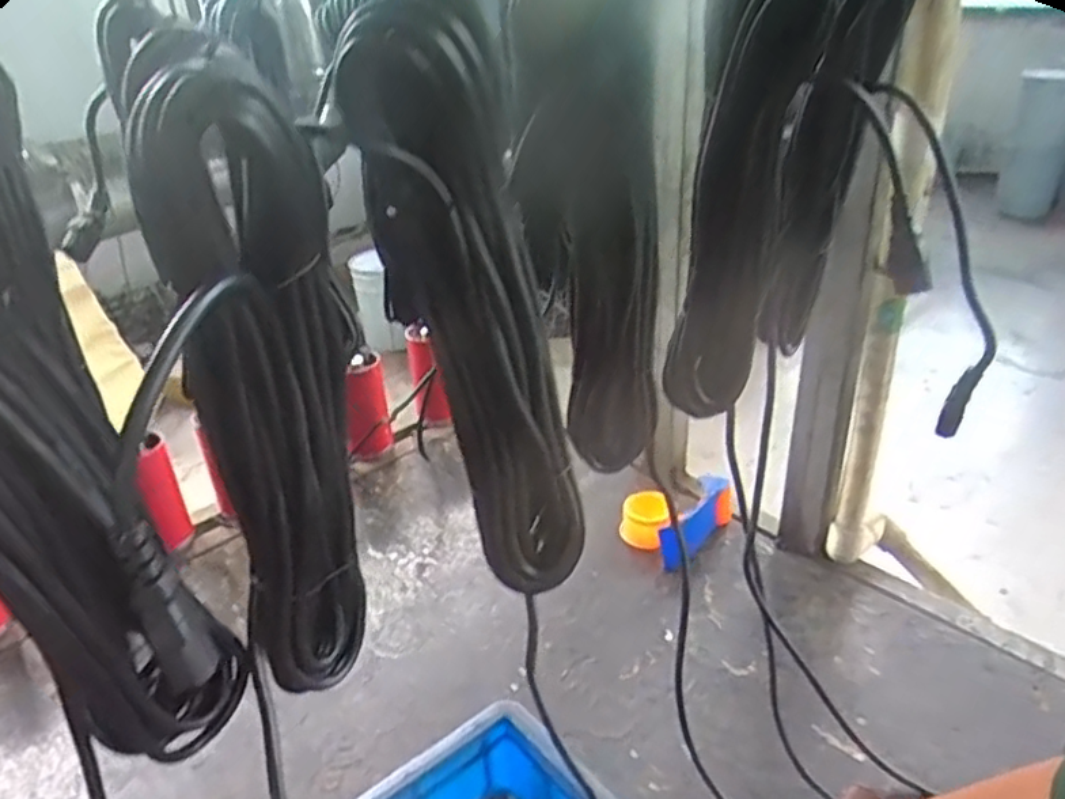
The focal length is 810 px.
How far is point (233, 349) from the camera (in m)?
0.353
